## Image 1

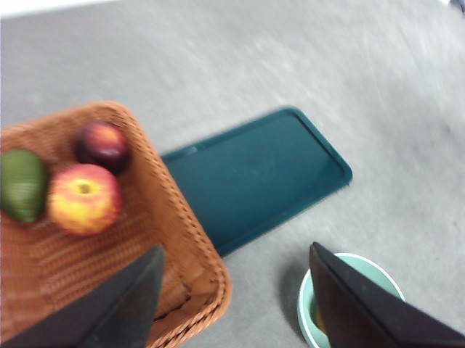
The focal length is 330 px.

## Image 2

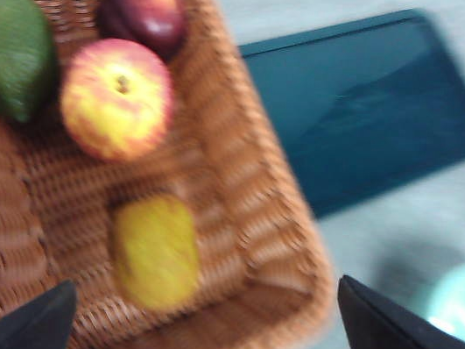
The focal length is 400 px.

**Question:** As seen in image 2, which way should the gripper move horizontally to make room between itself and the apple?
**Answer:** Right.

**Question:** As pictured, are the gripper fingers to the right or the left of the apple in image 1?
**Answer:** Right.

